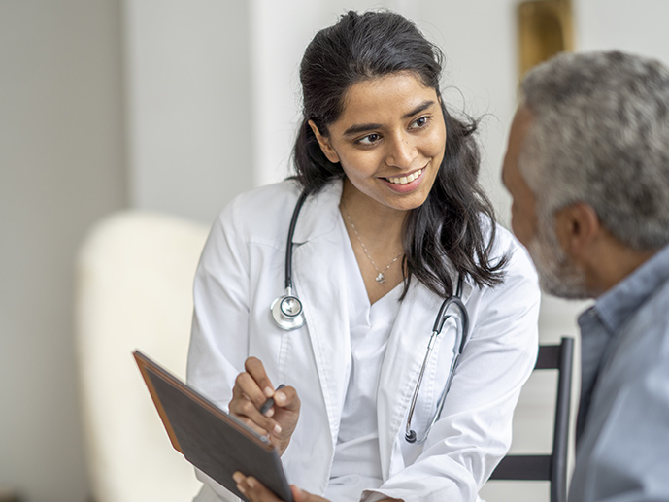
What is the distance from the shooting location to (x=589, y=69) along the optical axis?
86 centimetres

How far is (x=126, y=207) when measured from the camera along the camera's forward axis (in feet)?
8.85

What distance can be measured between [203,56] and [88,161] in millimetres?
565

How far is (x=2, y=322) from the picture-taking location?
2.82 m

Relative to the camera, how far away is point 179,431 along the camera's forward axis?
128 cm

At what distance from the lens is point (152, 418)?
192cm

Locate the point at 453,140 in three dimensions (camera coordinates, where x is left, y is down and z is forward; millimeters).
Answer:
(-225, -209, 1635)

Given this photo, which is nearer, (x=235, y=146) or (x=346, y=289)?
(x=346, y=289)

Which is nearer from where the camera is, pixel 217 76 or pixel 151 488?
pixel 151 488

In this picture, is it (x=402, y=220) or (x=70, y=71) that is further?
(x=70, y=71)

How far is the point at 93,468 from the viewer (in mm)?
1756

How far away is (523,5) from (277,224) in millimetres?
1774

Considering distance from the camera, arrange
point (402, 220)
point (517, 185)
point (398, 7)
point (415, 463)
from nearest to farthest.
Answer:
point (517, 185)
point (415, 463)
point (402, 220)
point (398, 7)

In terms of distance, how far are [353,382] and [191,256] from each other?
78 cm

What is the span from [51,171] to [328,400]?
166cm

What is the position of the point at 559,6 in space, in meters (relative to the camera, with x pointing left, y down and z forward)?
(-0.78, -0.84, 2.98)

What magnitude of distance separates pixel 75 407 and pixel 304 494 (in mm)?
1757

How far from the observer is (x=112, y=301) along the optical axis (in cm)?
188

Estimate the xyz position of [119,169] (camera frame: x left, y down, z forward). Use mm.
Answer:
(672, -256, 2728)

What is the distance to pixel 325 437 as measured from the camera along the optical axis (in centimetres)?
148

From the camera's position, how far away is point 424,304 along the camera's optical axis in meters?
1.52

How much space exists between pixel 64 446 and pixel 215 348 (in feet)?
4.89

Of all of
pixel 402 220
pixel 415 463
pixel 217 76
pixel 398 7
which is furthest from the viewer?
pixel 398 7
